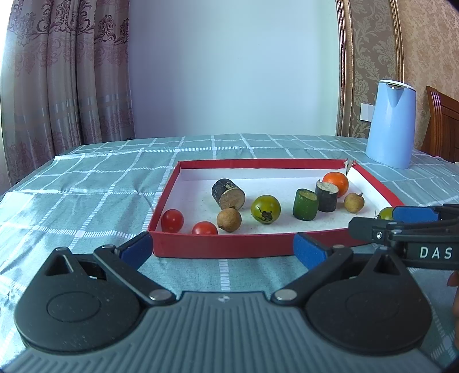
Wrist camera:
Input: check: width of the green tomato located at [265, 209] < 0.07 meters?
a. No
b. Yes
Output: b
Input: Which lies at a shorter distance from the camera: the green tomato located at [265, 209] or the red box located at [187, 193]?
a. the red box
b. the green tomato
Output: b
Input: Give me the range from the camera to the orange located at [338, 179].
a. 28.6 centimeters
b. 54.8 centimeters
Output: a
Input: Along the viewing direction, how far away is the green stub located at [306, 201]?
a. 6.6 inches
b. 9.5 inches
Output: b
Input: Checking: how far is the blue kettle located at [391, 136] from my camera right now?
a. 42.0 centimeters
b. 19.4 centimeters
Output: a
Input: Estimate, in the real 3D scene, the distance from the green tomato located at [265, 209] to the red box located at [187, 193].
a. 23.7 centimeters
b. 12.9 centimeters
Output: b
